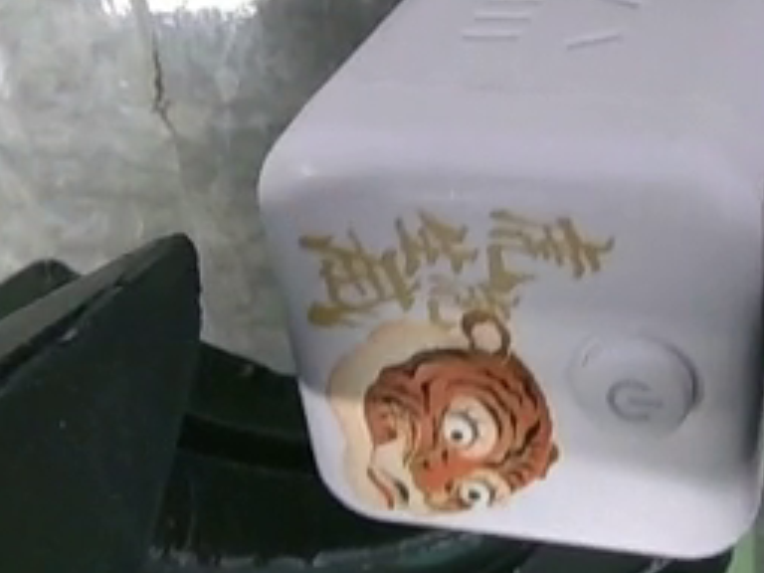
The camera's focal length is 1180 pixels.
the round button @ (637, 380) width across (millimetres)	13
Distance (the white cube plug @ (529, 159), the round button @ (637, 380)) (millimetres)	28
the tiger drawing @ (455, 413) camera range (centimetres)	14
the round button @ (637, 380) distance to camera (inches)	5
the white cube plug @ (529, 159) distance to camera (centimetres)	12
